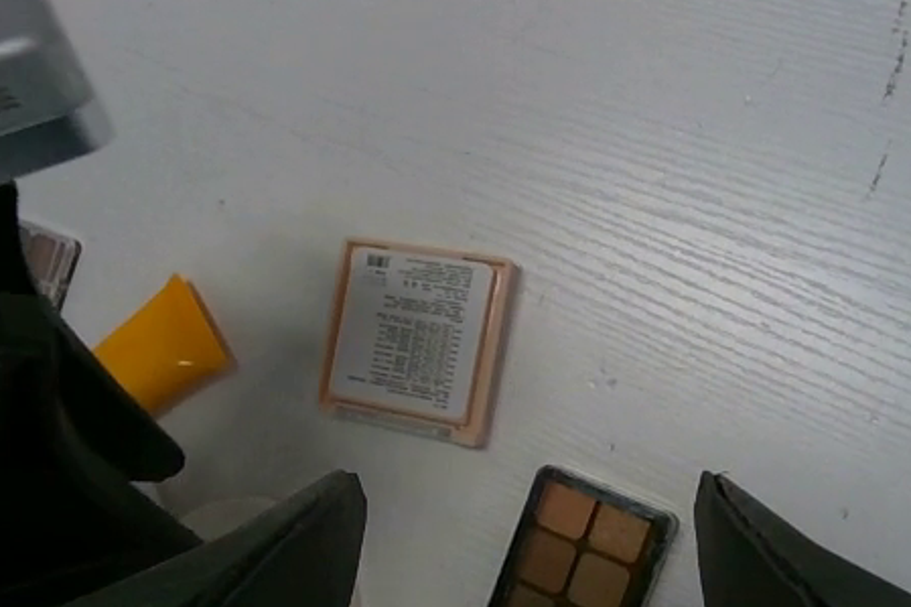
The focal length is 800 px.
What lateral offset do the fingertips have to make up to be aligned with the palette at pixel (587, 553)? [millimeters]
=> right 15 millimeters
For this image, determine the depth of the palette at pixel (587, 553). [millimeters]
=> 281 millimeters
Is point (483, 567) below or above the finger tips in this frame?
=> below
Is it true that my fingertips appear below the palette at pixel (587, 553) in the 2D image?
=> no
